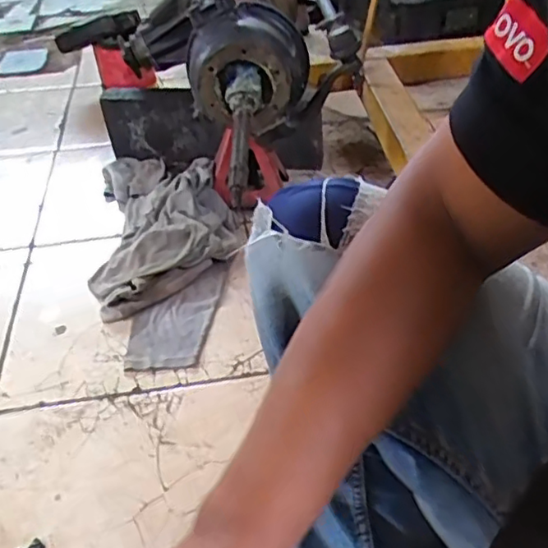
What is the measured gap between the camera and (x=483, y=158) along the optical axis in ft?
0.975

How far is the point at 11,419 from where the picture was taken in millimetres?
825

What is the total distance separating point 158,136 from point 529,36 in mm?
1073

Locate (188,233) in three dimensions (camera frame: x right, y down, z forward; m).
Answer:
(-0.143, -0.067, 1.037)

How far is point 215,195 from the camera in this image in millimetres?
1117

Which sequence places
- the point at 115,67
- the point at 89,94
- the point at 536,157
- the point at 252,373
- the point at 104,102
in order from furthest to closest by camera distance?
the point at 89,94, the point at 115,67, the point at 104,102, the point at 252,373, the point at 536,157

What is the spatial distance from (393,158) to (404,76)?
25.5cm

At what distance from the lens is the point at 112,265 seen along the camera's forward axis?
41.58 inches

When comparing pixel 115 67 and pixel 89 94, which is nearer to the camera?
pixel 115 67

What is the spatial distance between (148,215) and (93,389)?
37.6 cm

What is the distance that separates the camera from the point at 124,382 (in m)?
0.868

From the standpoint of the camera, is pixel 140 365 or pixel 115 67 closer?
pixel 140 365

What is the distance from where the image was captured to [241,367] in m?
0.883

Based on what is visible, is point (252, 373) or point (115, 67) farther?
point (115, 67)

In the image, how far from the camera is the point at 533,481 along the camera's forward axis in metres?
0.345

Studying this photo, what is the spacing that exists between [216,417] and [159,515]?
14.7cm

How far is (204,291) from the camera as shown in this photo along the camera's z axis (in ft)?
3.266

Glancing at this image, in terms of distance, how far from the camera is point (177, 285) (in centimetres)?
100.4

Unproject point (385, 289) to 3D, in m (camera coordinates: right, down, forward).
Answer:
(0.060, 0.008, 0.333)

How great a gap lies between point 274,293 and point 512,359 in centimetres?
16.1

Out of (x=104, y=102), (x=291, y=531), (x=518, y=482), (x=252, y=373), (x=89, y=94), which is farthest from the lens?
(x=89, y=94)

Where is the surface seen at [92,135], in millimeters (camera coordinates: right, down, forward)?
(-437, -332, 1498)

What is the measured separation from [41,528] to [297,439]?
20.25 inches
